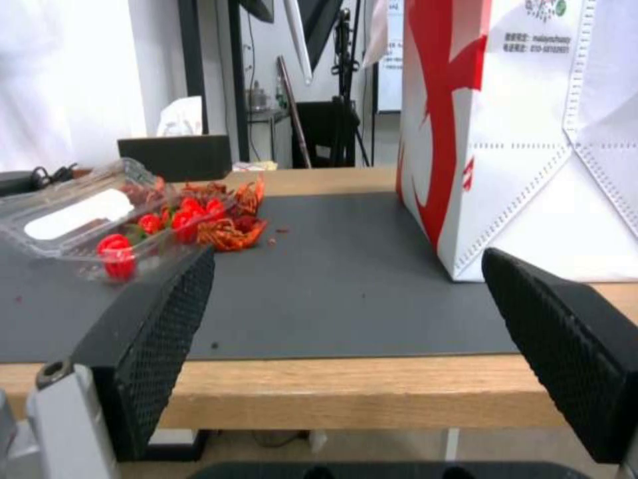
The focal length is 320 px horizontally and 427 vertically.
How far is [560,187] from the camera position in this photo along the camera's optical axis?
11.19 inches

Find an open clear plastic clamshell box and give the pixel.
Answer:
(87, 219)

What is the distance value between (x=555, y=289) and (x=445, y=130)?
24.7 centimetres

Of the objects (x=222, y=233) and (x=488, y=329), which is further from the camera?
(x=222, y=233)

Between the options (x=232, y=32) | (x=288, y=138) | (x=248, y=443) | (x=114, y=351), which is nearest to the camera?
(x=114, y=351)

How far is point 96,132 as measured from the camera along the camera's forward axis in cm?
80.7

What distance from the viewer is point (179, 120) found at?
2.516 ft

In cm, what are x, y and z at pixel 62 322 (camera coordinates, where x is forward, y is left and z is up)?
(27.9, 22.6, -5.3)

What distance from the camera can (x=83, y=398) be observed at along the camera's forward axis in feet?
0.208

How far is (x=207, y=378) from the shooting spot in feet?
0.714

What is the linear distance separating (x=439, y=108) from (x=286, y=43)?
2.700m

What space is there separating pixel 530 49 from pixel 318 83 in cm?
268.6

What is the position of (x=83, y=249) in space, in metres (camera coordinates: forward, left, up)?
(0.335, 0.249, -0.007)

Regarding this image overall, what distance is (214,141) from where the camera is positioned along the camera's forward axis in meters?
0.736

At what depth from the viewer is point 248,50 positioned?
107.11 inches

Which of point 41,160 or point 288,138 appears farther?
point 288,138

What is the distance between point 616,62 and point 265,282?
33.1 centimetres

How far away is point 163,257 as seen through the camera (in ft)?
1.198
